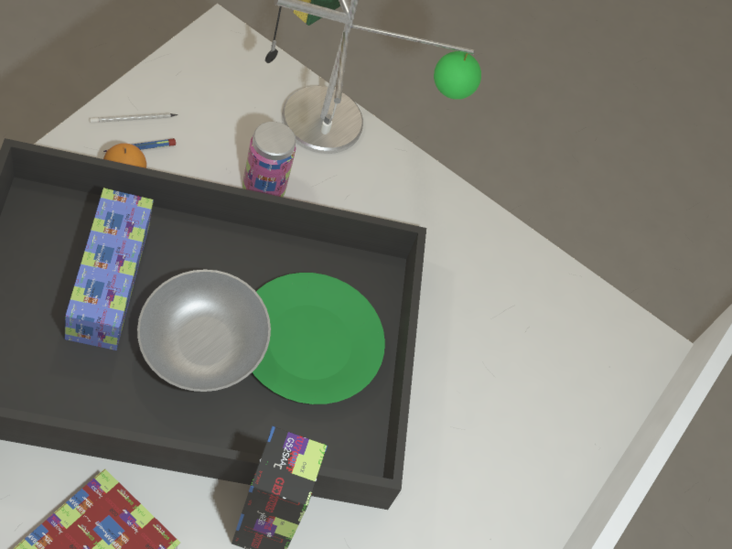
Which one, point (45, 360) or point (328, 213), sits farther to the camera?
point (328, 213)

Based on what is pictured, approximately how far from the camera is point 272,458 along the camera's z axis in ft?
3.986

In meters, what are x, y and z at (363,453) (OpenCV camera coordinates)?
(-0.003, 0.237, 1.461)

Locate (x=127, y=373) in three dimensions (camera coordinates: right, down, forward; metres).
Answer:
(-0.314, 0.131, 1.450)

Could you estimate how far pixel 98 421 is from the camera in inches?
55.43

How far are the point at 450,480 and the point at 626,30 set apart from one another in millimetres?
1924

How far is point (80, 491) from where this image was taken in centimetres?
132.6

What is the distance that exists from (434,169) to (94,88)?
44.63 inches

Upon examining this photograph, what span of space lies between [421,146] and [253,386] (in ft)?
4.289

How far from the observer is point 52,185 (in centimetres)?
157.4

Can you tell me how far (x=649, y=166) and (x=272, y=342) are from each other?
61.94 inches

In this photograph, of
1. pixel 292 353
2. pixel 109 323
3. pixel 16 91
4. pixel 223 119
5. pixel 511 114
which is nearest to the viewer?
pixel 109 323

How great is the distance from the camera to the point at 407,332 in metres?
1.490

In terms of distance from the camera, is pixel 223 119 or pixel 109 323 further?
pixel 223 119

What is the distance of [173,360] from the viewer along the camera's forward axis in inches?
57.38

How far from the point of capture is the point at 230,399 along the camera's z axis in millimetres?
1461

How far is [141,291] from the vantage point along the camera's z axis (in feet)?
4.975
